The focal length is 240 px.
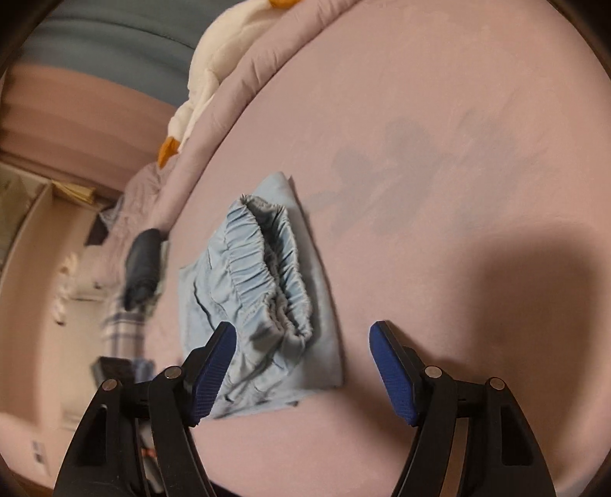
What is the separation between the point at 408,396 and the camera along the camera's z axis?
63mm

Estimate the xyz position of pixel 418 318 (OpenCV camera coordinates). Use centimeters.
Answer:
(5.4, 3.2, 10.0)

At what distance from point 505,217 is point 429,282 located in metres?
0.050

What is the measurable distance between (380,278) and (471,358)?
0.208 feet

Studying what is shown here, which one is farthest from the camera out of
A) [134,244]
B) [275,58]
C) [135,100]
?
[135,100]

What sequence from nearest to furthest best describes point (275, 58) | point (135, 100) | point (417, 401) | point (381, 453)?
point (417, 401)
point (381, 453)
point (275, 58)
point (135, 100)

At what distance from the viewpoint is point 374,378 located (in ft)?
0.343

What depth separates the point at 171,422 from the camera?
0.144ft

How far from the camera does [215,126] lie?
1.413ft

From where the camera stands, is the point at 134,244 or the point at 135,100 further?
the point at 135,100

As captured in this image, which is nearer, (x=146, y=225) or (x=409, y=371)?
(x=409, y=371)

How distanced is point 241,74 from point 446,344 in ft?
1.656

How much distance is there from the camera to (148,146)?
1040 mm

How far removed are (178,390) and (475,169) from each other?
16.1 centimetres

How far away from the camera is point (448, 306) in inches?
3.59

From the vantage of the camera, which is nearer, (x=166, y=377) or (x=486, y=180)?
(x=166, y=377)

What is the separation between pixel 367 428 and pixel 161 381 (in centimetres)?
10.1

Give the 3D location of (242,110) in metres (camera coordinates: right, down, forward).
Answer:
(-0.129, -0.285, 0.419)

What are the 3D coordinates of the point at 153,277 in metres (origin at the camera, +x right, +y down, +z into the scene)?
(-0.386, 0.070, 0.510)

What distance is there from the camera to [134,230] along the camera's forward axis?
32.60 inches

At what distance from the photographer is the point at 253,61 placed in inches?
13.43

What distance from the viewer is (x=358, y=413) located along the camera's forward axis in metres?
0.102

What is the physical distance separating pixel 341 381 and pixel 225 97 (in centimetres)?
50.2
